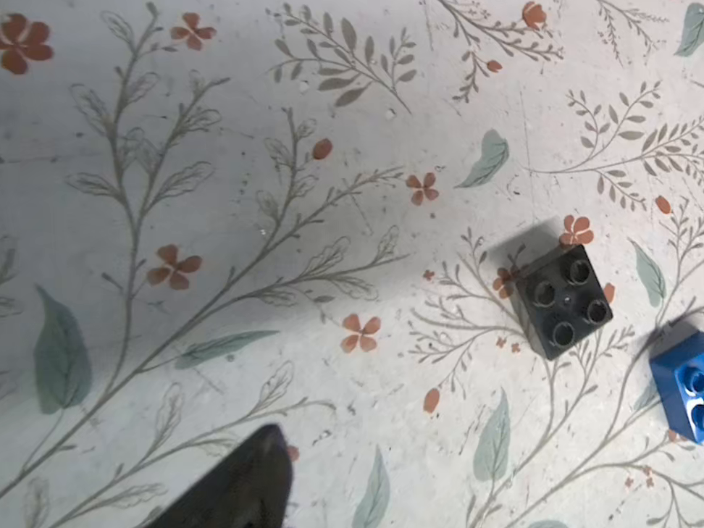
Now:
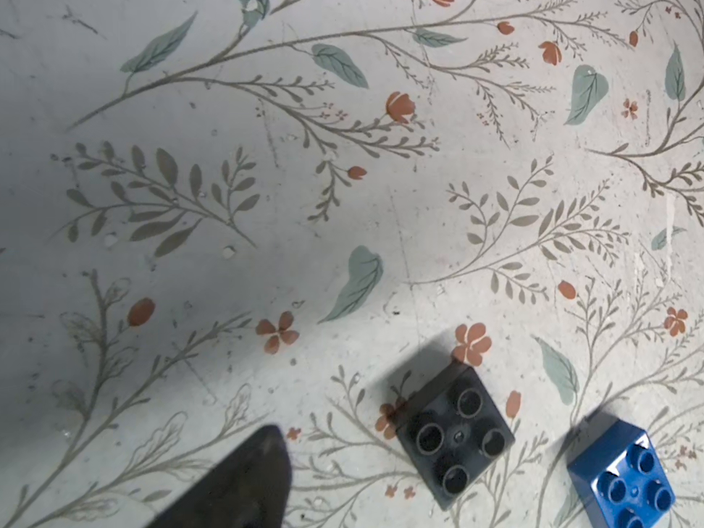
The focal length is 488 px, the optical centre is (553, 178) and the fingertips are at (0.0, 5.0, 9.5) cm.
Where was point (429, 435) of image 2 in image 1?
[545, 292]
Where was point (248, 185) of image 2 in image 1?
[408, 61]
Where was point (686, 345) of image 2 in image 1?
out of view
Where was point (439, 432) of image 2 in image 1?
[553, 290]
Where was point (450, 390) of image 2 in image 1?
[562, 261]
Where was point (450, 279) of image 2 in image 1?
[563, 174]
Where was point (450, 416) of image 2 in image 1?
[561, 283]
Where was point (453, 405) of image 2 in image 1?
[565, 273]
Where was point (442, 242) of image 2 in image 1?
[560, 140]
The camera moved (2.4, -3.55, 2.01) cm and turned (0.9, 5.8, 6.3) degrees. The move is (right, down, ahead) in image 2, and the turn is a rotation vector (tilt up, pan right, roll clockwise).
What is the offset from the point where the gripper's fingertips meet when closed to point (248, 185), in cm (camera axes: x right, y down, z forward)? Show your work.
In image 1: (408, 61)
Lens distortion: small, but non-square pixels can throw off triangulation
Depth ≈ 16.9 cm
Right of the camera = (x − centre x) × depth ÷ focal length = (248 − 553) × 16.9 ÷ 488 = -10.6 cm
Down from the camera = (y − centre y) × depth ÷ focal length = (185 − 178) × 16.9 ÷ 488 = 0.2 cm
From the fingertips = (right, down, depth) − fingertips = (-10.6, 0.2, 16.9) − (0.0, 5.0, 9.5) = (-10.6, -4.8, 7.4) cm
If I closed now, would that point be between the fingertips? no
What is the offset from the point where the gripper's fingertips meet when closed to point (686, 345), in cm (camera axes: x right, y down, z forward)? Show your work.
In image 1: out of view, so can't triangulate
Depth ≈ 24.0 cm
Right of the camera ≈ 6.5 cm
Down from the camera ≈ 7.7 cm
From the fingertips = (right, down, depth) − fingertips = (6.5, 7.7, 24.0) − (0.0, 5.0, 9.5) = (6.5, 2.7, 14.5) cm
If I closed now, would that point be between the fingertips? no
